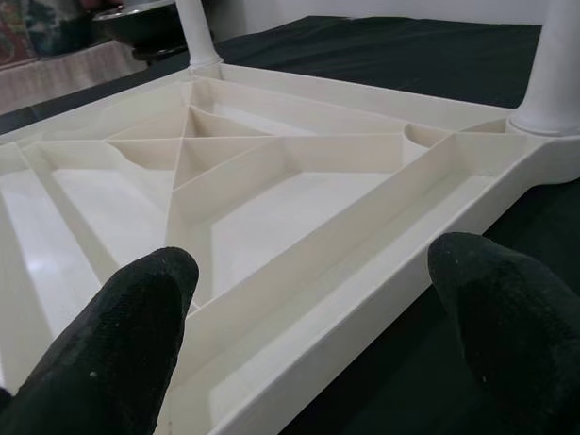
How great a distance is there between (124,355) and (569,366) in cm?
7.2

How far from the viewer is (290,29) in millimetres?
815

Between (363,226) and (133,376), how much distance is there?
0.462 ft

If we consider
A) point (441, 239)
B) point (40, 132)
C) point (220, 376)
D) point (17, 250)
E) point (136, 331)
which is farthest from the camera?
point (40, 132)

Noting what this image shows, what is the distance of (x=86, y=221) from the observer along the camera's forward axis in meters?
0.26

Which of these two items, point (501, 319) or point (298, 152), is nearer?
point (501, 319)

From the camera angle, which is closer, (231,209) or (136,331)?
(136,331)

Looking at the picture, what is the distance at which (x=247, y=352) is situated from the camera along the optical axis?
0.16m

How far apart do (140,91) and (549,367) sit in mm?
467

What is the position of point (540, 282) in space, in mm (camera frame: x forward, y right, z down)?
(69, 45, 12)

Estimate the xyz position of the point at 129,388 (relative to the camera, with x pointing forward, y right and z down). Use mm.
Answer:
(65, -27, 29)

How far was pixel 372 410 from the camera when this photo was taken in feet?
0.48

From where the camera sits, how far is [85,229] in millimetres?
251

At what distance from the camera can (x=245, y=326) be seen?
171mm

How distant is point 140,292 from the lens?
7.5cm

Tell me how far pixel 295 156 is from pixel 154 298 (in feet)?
0.69

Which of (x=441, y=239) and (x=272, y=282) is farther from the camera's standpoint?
(x=272, y=282)

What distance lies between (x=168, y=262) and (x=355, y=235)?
0.12m

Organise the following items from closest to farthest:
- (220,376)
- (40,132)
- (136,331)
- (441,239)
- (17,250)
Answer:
(136,331) → (441,239) → (220,376) → (17,250) → (40,132)

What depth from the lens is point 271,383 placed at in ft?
0.39

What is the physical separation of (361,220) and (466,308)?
0.11 m

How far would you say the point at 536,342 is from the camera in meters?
0.07

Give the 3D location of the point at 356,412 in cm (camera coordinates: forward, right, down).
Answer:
(14.6, 2.5, 7.4)
